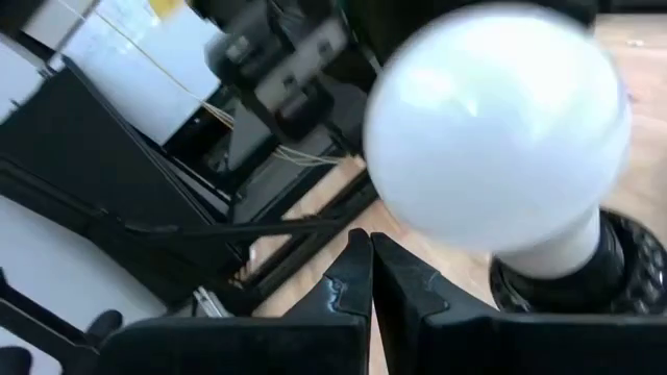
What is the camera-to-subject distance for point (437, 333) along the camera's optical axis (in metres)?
0.053

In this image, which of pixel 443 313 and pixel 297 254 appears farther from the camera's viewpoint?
pixel 297 254

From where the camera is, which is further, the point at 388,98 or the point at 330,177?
the point at 330,177

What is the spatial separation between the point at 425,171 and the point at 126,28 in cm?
209.1

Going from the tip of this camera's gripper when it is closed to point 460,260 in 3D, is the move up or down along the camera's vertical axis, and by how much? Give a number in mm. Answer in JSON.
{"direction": "down", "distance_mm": 60}

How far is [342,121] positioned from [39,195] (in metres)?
0.394

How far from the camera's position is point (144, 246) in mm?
472

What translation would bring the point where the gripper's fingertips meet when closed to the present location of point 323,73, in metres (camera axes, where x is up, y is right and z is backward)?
(0.067, -0.017, -0.034)

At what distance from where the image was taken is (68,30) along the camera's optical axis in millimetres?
1706

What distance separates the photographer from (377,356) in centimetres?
36.1

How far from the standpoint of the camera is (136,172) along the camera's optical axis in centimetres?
155.9

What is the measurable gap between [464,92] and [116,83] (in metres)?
2.175

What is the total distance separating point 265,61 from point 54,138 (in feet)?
5.875

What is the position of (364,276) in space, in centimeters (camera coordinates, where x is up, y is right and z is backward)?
(-1.9, 0.6, -7.4)

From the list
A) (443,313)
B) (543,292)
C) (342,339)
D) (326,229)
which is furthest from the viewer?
(326,229)

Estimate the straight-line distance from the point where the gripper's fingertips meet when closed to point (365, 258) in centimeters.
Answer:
2.6

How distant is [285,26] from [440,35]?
0.245ft

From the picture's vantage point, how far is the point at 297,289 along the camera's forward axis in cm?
51.6

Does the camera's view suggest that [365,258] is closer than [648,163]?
Yes

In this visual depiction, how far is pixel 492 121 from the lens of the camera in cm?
6.4

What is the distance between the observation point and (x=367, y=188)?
52.5 centimetres

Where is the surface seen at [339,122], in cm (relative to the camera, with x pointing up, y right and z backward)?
(9.4, 0.1, -47.5)

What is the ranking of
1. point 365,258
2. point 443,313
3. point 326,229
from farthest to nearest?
point 326,229 > point 365,258 > point 443,313

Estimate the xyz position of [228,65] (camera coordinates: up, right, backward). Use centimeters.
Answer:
(4.6, -4.1, -12.5)

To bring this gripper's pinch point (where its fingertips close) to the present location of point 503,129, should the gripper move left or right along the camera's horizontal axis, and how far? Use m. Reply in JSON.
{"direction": "right", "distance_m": 0.021}

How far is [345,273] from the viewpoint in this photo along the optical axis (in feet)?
0.246
